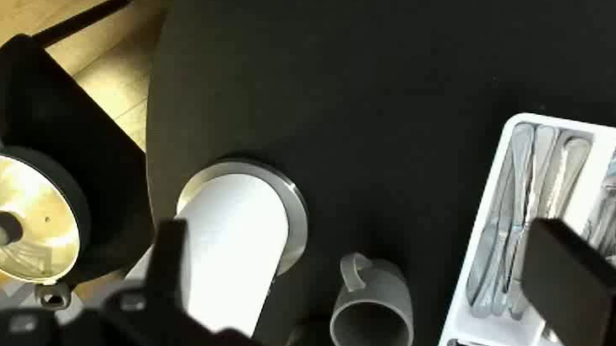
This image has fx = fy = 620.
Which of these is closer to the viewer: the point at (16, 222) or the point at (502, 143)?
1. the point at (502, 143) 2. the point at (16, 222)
1.

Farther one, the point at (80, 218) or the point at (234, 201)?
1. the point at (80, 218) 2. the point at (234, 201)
1.

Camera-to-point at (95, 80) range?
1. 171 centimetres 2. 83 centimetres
1.

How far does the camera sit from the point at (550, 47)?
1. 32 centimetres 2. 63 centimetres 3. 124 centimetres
2.

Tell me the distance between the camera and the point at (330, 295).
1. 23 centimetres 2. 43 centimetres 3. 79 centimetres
3.

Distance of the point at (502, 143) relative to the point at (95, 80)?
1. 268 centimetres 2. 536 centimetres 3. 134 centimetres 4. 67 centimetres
3.

